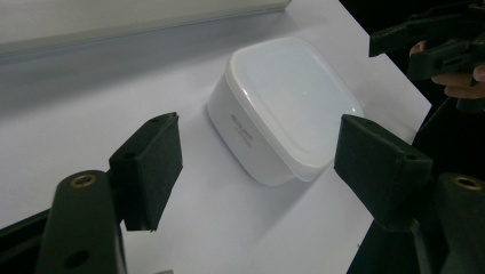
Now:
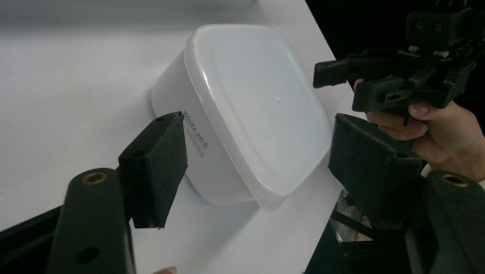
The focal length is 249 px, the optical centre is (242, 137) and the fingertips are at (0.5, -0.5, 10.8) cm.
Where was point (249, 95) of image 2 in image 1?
[280, 95]
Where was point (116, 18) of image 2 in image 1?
[175, 58]
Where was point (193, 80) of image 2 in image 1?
[234, 91]
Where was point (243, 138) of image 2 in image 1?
[278, 128]
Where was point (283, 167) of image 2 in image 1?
[317, 147]
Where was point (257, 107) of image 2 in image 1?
[288, 104]
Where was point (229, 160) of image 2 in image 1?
[270, 146]
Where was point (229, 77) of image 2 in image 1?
[261, 84]
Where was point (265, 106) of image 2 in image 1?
[295, 102]
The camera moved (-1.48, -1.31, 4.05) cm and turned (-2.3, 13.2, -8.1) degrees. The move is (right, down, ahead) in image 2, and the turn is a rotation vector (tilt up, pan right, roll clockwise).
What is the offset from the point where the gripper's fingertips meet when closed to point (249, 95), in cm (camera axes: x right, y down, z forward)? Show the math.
Match in image 1: (280, 95)
Lens distortion: small
Corrected for the turn = (280, 95) rotated by (2.3, -13.2, 8.1) degrees = (229, 87)
Shift in x = 229 - 249 = -20 px
Pixels from centre = 229 - 242 = -13 px
Depth = (focal length * move right - pixels from centre * move ahead) / shift = (249 * (-1.48) - (-13) * 4.05) / (-20) = (-368.52 - (-52.65)) / (-20) = -315.87 / (-20) = 15.8 cm
Right of the camera = (x - centre x) * depth / focal length = (249 - 242) * 15.8 / 249 = 0.4 cm
Down from the camera = (y - centre y) * depth / focal length = (95 - 137) * 15.8 / 249 = -2.7 cm
Offset = (right, down, depth) - fingertips = (0.4, -2.7, 15.8) - (0.5, -0.5, 10.8) = (-0.1, -2.2, 5.0) cm
Would the fingertips close on that exact spot? no
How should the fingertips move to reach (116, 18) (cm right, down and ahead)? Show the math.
Match in image 1: (175, 58)
Lens distortion: small
Corrected for the turn = (175, 58) rotated by (2.3, -13.2, 8.1) degrees = (121, 25)
Shift in y = 25 - 18 = 7 px, too small to triangulate
Depth ≈ 17.9 cm
Right of the camera = (x - centre x) * depth / focal length = (116 - 242) * 17.9 / 249 = -9.1 cm
Down from the camera = (y - centre y) * depth / focal length = (18 - 137) * 17.9 / 249 = -8.6 cm
Offset = (right, down, depth) - fingertips = (-9.1, -8.6, 17.9) - (0.5, -0.5, 10.8) = (-9.6, -8.1, 7.1) cm
Would the fingertips close on that exact spot? no
